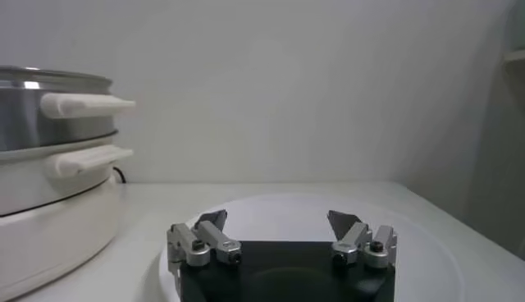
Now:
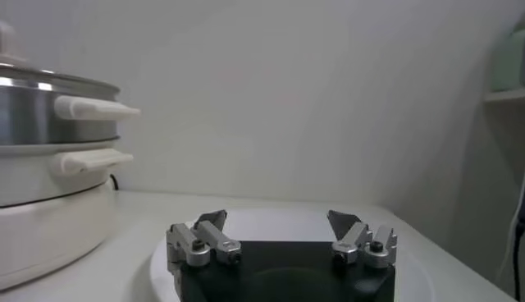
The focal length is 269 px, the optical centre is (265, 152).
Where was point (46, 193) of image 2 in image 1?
[45, 198]
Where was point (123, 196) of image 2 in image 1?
[130, 190]
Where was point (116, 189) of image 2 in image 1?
[123, 182]
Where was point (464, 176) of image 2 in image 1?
[482, 144]
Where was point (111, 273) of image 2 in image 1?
[122, 272]
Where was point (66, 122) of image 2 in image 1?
[58, 121]
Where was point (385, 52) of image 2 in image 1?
[394, 16]
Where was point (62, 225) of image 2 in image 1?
[67, 228]
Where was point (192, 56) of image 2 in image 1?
[187, 38]
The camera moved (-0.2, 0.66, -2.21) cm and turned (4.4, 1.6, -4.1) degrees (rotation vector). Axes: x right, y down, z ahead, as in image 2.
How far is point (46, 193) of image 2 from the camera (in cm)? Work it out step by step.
Match in image 1: (45, 198)
Lens distortion: small
Without the rotation = (45, 198) rotated by (-4.4, -1.6, 4.1) degrees = (25, 204)
Shift in x = 25 - 46 = -21 px
Pixels from centre = 25 - 265 = -240 px
Depth = (focal length * move right - pixels from centre * move ahead) / shift = (269 * (-0.2) - (-240) * (-2.21)) / (-21) = (-53.8 - 530.4) / (-21) = -584.2 / (-21) = 27.8 cm
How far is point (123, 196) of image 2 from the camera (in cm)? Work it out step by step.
Match in image 1: (130, 190)
Lens distortion: small
Without the rotation = (130, 190) rotated by (-4.4, -1.6, 4.1) degrees = (115, 202)
Shift in x = 115 - 123 = -8 px, too small to triangulate
Depth ~ 61.1 cm
